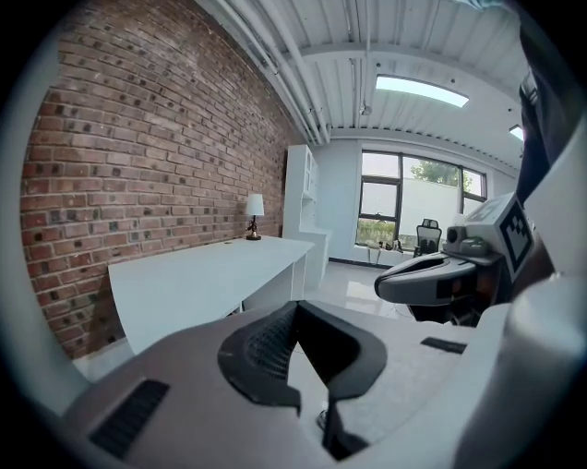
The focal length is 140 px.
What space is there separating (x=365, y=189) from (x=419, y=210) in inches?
57.68

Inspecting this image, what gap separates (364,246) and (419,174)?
90.69 inches

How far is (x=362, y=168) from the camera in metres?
2.948

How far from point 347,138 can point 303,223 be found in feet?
7.386

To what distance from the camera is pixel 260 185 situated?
4.762 feet

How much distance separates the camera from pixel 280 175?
183.0 cm

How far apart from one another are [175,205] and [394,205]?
376.5cm

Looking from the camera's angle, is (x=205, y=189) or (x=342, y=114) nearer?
(x=205, y=189)

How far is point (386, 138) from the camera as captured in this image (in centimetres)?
234.8

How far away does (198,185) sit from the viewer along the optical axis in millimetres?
784

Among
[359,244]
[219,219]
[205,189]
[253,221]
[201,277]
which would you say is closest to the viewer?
[201,277]

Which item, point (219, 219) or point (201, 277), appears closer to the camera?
point (201, 277)

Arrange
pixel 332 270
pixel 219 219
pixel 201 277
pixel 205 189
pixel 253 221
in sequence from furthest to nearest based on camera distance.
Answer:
1. pixel 332 270
2. pixel 253 221
3. pixel 219 219
4. pixel 205 189
5. pixel 201 277

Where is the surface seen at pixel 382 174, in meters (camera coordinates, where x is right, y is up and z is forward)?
(2.116, 1.418, 2.822)

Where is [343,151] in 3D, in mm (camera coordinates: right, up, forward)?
(1134, 1871, 2765)

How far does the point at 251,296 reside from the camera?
1.153 meters

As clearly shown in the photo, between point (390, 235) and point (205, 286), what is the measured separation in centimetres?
360.3

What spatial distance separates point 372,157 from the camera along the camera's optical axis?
2844mm

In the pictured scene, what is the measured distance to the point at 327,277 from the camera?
2290 mm

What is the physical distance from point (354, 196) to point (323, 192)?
0.694 metres

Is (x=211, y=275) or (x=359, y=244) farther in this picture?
(x=359, y=244)

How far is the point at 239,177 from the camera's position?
1.132 m

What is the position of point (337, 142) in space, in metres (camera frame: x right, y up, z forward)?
(1.006, 2.121, 2.778)
